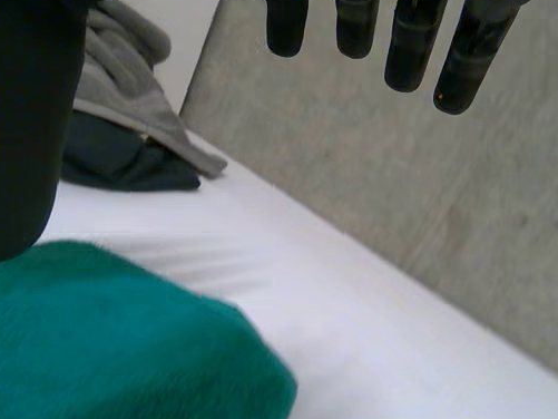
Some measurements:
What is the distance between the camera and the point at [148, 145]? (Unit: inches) The camera is 21.1 inches from the point at [148, 145].
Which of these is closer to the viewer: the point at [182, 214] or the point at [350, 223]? The point at [182, 214] is nearer.
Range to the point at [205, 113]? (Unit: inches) 35.9 inches from the camera.
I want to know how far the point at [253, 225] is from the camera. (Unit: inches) About 22.5 inches from the camera.
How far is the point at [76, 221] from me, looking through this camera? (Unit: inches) Its depth is about 15.6 inches.
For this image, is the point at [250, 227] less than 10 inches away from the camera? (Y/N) N
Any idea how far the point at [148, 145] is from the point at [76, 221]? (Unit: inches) Close to 6.6 inches.
